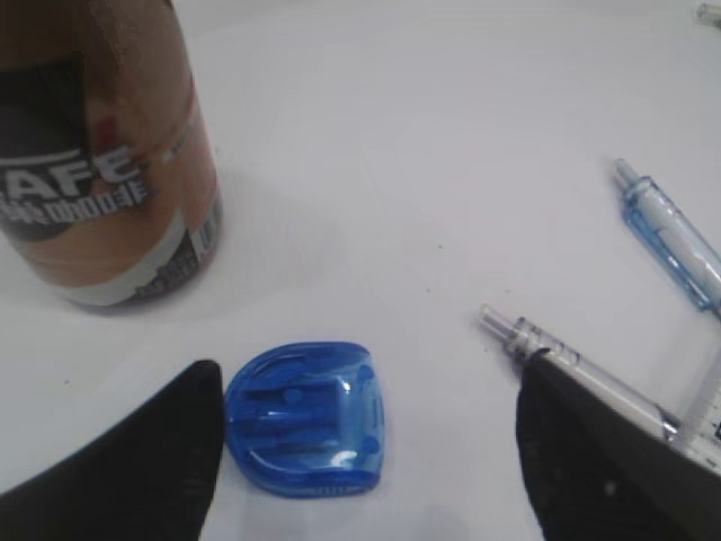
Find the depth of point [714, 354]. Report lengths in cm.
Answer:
Somewhere near 17.4 cm.
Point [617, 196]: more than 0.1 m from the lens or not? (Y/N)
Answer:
Y
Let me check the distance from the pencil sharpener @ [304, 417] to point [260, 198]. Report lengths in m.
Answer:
They're about 0.083 m apart.
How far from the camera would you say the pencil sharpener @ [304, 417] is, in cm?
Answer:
That's 13.8 cm.
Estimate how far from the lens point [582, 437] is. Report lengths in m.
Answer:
Maybe 0.089 m.
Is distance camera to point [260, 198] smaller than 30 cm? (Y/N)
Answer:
Y
